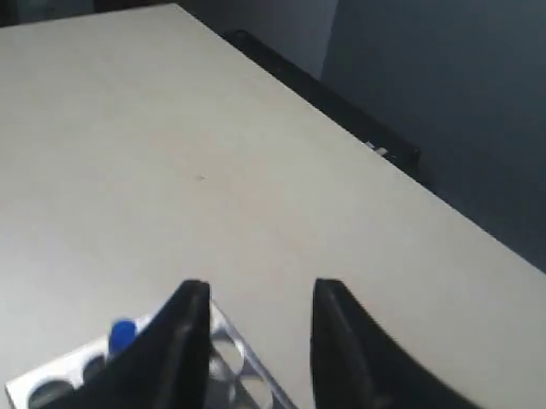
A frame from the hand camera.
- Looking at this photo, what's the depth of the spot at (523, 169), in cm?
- 76.2 cm
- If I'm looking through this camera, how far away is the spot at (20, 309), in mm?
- 377 mm
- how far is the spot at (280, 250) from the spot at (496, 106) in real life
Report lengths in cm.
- 48.1 cm
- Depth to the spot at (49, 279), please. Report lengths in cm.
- 39.9 cm
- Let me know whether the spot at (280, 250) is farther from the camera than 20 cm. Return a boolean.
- true
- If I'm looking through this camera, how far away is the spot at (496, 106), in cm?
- 76.1 cm
